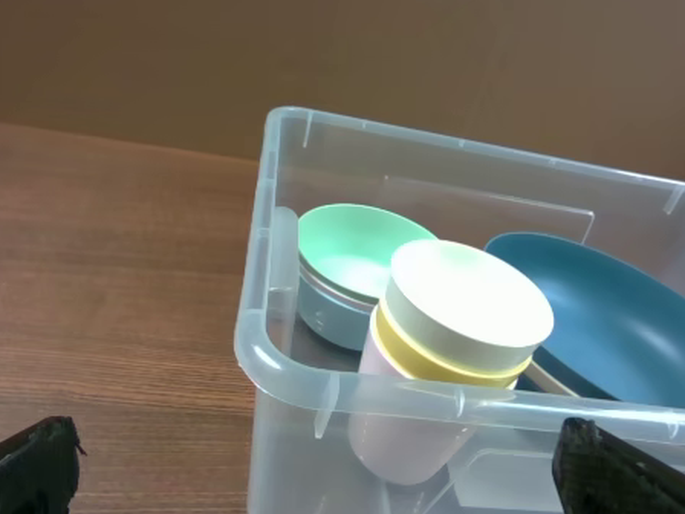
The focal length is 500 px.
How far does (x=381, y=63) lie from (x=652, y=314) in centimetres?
36.7

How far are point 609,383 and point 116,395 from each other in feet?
1.10

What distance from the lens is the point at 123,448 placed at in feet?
0.85

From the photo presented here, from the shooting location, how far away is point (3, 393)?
0.880ft

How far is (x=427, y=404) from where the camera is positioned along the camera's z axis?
0.520 ft

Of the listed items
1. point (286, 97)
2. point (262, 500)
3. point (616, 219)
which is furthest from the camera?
point (286, 97)

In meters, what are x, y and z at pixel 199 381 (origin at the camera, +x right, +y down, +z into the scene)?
(-0.091, 0.079, 0.309)

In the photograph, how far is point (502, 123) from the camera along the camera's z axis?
0.62m

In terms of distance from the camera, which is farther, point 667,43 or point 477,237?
point 667,43

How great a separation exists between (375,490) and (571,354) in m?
0.23

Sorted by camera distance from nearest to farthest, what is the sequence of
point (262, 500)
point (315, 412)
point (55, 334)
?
point (315, 412), point (262, 500), point (55, 334)

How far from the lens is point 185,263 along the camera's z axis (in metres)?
0.40

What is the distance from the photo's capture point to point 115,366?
303 millimetres

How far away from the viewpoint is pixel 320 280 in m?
0.32

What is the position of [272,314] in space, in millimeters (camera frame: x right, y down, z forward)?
(-25, 21, 179)

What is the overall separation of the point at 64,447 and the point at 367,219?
1.080 feet

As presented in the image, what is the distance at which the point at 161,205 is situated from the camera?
1.538ft

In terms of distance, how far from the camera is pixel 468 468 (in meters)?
0.19

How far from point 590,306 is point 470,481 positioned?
0.906ft

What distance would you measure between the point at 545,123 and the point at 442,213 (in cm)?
30.2

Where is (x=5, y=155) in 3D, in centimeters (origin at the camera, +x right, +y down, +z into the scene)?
(-33.9, -10.2, 48.1)

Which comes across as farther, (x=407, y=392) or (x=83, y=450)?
(x=83, y=450)

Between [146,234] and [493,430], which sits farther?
[146,234]
